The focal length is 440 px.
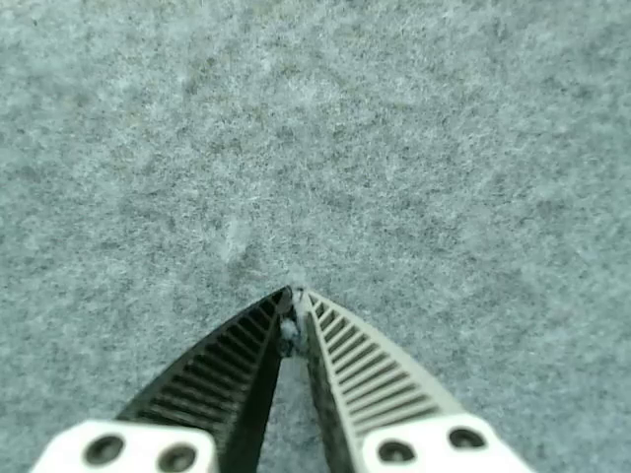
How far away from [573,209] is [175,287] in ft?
0.401

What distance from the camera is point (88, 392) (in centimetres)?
13.6

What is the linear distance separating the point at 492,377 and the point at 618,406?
0.037 m

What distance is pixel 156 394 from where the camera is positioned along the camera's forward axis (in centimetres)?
8.8

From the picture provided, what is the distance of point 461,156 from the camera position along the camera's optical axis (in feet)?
0.445

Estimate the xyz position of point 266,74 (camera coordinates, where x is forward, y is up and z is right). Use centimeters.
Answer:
(13.9, 5.1, -1.5)

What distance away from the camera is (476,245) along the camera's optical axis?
0.438ft

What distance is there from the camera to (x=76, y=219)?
13.9cm

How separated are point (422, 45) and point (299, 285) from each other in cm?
8.3

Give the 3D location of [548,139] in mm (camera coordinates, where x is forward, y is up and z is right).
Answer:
(135, 30, 70)

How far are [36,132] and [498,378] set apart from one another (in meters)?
0.160

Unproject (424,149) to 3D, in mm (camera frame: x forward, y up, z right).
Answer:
(136, 27, 33)

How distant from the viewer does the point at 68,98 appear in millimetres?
141

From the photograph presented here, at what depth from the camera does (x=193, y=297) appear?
0.137 metres

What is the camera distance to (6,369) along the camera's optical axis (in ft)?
0.450

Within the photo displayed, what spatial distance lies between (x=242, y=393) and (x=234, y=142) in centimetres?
7.8

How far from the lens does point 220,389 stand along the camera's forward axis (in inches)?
3.58

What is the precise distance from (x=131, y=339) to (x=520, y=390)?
0.117 meters
